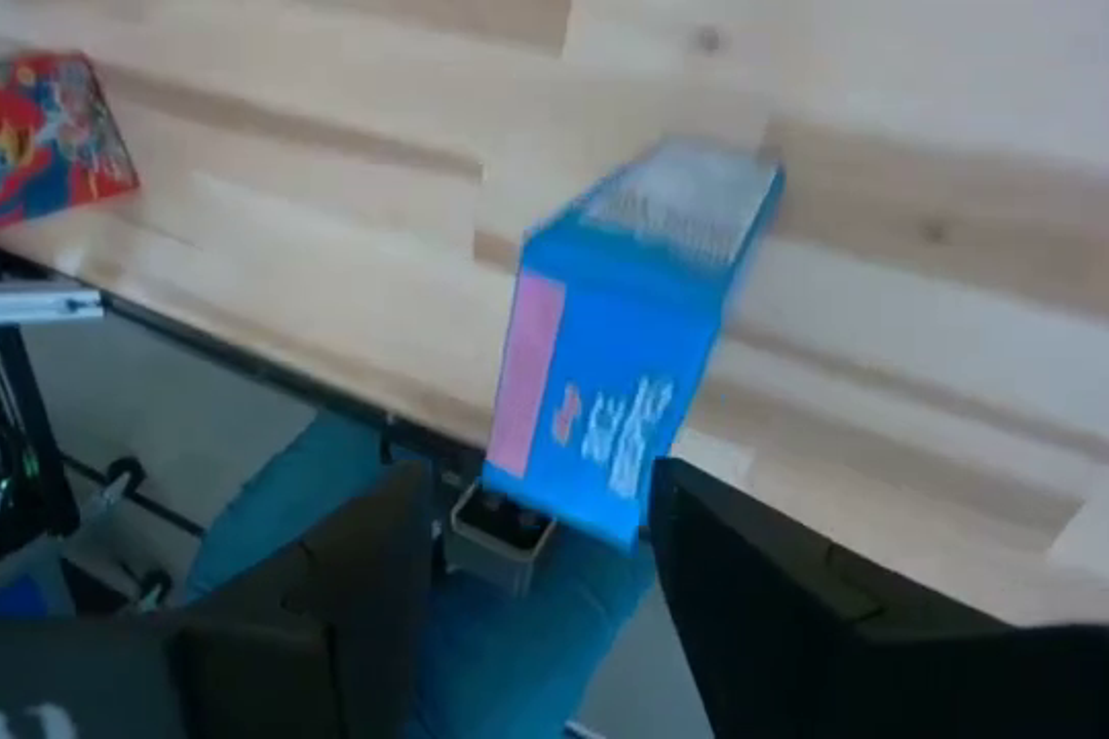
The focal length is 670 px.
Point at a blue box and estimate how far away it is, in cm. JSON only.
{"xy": [631, 263], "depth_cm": 13.3}
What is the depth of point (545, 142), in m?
0.251
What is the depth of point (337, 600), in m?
0.062
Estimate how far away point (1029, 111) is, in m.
0.182
